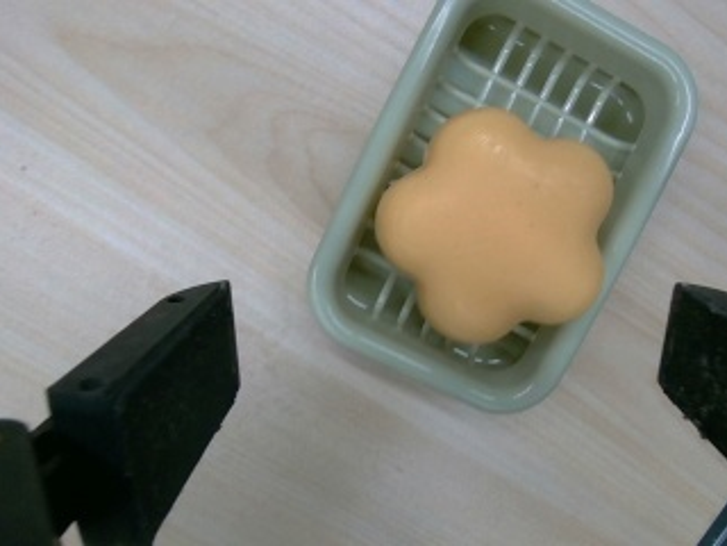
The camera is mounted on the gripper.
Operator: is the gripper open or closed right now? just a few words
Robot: it's open
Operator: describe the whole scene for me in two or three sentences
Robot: a pale orange, flower-shaped object that looks like a bar of soap sits in a pale green dish with a slatted bottom. the dish is on a light surface with a wood grain pattern. black gripper fingers show at the left and right edges.
Operator: Where along the depth axis is the point at (x=80, y=139), counting from the camera?
Robot: 7.1 in
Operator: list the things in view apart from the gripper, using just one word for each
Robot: soap, dish, tabletop
Operator: The flower-shaped orange soap at (x=498, y=224): more than 3 in from the lens or not?
Robot: Yes
